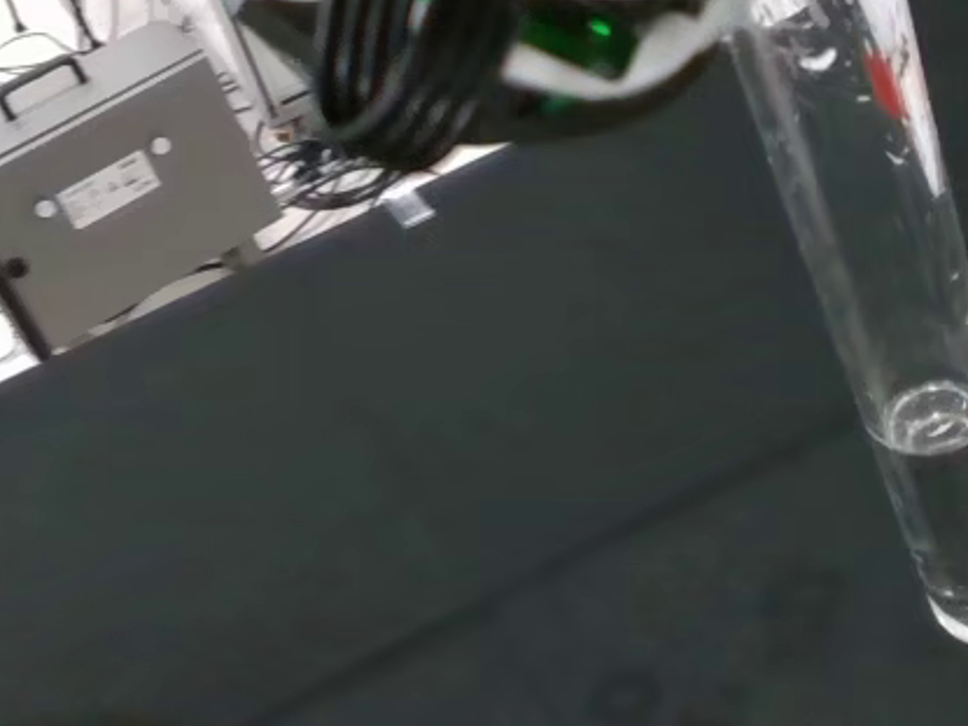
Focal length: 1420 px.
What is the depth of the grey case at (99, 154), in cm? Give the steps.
Physical size: about 35.4 cm
Edge pixels: (52, 72), (171, 281)
Size in the image = sqrt((171 - 52)^2 + (281 - 72)^2) = 241 px
Distance from the camera = focal length * physical size / size in the image = 1420 * 35.4 / 241 = 208.6 cm
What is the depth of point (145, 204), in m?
2.099
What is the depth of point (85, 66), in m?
2.149
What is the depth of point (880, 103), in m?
0.281
